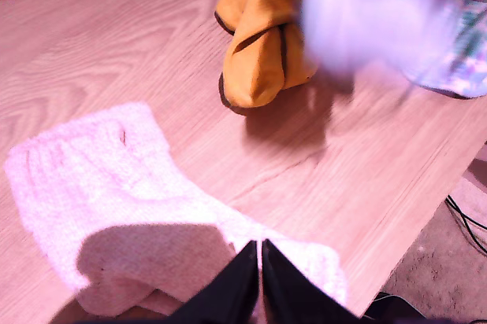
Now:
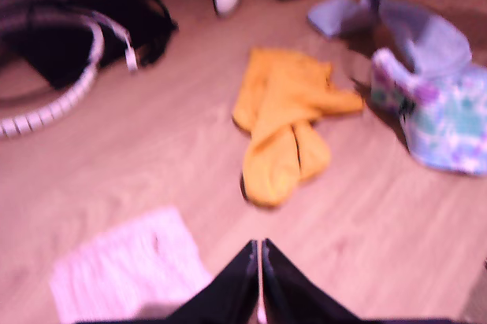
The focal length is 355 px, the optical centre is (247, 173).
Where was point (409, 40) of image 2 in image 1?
out of view
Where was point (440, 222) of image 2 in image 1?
[420, 140]
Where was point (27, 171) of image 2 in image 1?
out of view
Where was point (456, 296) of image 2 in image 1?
[425, 211]
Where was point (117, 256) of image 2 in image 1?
[81, 146]
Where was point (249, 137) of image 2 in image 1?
[232, 35]
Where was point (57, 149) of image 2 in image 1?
[14, 28]
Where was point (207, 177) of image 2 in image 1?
[183, 75]
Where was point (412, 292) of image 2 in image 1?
[382, 203]
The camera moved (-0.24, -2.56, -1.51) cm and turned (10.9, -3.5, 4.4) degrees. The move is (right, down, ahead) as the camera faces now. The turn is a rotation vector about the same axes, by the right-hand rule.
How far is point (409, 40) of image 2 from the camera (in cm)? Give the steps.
Same point in image 1: out of view, so can't triangulate
Depth by eye ≈ 39.6 cm
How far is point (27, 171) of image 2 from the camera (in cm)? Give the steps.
Same point in image 1: out of view, so can't triangulate
Depth by eye ≈ 35.2 cm
